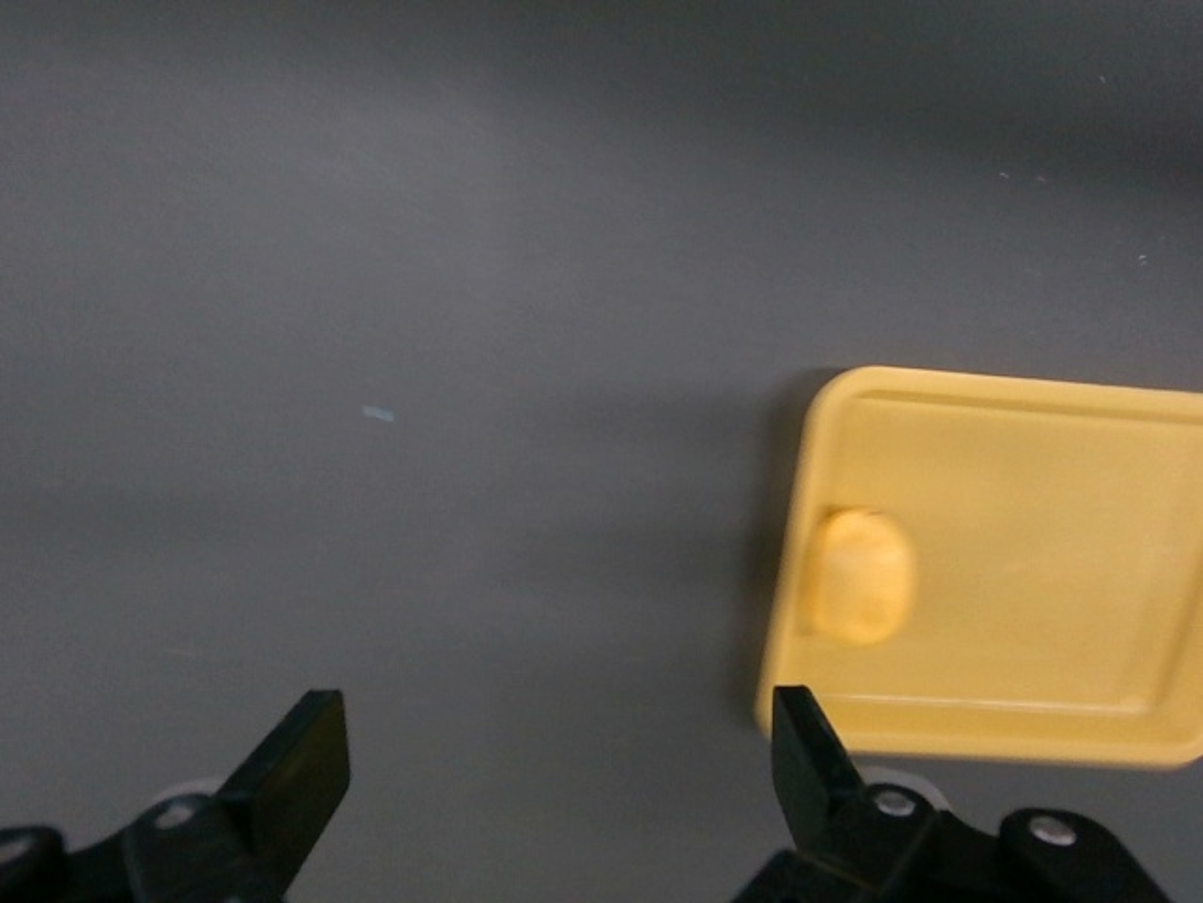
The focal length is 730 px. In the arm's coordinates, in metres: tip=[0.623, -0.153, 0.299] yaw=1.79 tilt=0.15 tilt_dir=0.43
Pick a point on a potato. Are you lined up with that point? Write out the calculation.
Potato: at (863, 578)
Where the gripper would land: (574, 443)
Offset right in the image ≈ 0.175 m
Offset up in the image ≈ -0.080 m
Image right, in the arm's axes = (cos(yaw), sin(yaw)) = (cos(1.79), sin(1.79)) = (-0.217, 0.976)
Image up, in the arm's axes = (-sin(yaw), cos(yaw)) = (-0.976, -0.217)
Move = offset right · image right + offset up · image up = 0.175 · (-0.217, 0.976) + (-0.080) · (-0.976, -0.217) = (0.040, 0.188) m
Goal = tip + move = (0.623, -0.153) + (0.040, 0.188) = (0.663, 0.035) m
Length of the move = √(0.040² + 0.188²) = 0.192 m
Lined up (within 0.02 m)? 0.192 ≥ 0.02, so no
